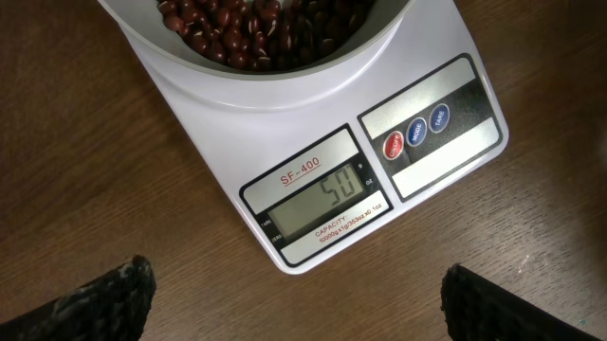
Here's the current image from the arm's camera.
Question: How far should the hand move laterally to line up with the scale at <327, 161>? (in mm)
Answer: Right: 13 mm

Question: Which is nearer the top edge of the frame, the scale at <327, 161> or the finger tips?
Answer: The scale at <327, 161>

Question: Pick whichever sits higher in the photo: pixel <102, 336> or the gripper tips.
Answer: The gripper tips

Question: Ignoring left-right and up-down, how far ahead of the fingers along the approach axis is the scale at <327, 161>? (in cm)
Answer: 8 cm

